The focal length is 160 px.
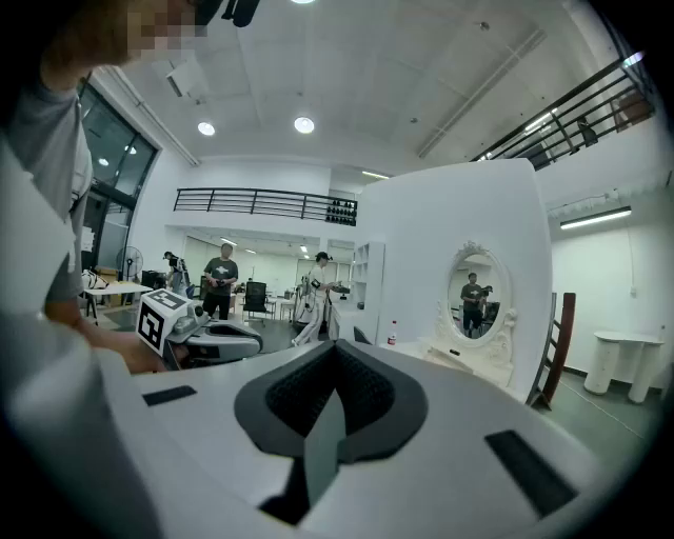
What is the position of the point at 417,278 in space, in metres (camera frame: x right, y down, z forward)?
(0.810, 0.129, 1.529)

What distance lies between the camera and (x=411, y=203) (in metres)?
1.762

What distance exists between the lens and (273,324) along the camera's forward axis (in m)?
3.617

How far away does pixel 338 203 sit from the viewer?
181.98 inches

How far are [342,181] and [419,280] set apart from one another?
479.5cm

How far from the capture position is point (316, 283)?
2805 mm

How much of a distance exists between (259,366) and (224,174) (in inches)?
247.12

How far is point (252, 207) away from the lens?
4189 millimetres

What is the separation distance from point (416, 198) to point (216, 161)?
629.9 cm

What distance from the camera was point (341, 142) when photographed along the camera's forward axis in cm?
422.6

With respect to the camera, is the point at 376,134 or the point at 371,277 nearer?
the point at 371,277

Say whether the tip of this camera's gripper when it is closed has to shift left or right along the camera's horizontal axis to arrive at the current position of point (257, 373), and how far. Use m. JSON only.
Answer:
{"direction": "left", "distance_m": 0.030}

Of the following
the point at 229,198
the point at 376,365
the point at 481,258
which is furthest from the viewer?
the point at 229,198

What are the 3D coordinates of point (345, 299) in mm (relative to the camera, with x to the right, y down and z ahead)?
(176, 762, 3551)

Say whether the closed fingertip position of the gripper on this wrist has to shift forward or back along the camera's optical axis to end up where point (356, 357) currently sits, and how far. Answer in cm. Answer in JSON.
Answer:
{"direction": "back", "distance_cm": 2.3}

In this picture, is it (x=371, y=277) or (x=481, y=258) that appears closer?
(x=481, y=258)

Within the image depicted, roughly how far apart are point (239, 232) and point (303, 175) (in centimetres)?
266.3

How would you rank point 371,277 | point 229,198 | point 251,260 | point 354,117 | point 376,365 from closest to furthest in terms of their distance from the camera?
point 376,365 < point 371,277 < point 354,117 < point 229,198 < point 251,260

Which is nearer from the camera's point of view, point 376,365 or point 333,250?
point 376,365

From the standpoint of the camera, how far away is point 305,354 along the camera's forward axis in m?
0.088

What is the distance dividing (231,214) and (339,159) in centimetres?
371.9

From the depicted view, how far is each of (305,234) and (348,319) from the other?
281.5 centimetres

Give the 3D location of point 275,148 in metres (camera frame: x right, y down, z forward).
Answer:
(-1.954, -3.644, 4.131)

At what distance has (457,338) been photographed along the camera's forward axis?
0.905 m

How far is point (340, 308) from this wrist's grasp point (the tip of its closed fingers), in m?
2.650

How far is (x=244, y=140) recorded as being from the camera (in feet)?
12.467

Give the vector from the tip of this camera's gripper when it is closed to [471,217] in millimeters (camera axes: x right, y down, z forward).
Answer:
(956, -399, 812)
